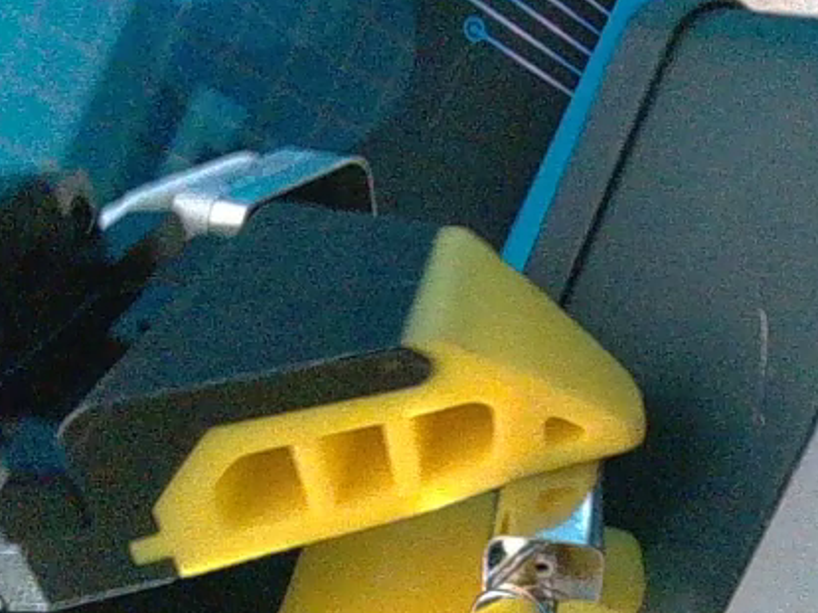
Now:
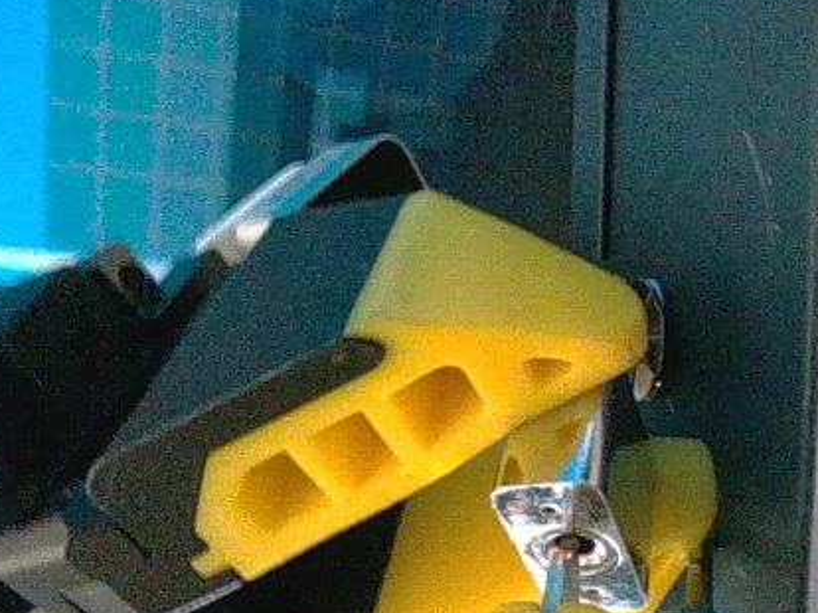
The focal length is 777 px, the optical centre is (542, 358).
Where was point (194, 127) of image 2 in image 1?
[41, 96]
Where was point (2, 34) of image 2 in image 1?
out of view
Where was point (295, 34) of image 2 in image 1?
[185, 47]
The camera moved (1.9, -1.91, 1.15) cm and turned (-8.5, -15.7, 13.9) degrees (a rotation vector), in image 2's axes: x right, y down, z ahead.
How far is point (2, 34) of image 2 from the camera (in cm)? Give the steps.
Same point in image 1: out of view, so can't triangulate
Estimated depth ≈ 47.4 cm
